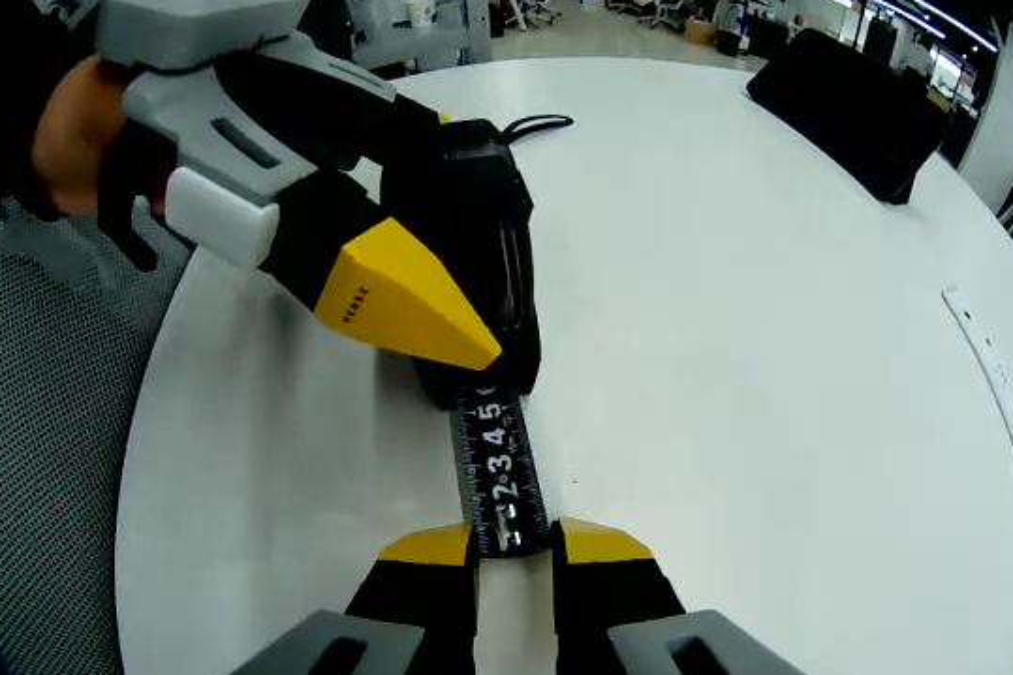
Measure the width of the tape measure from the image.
2.2 cm

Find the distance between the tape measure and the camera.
11.4 cm

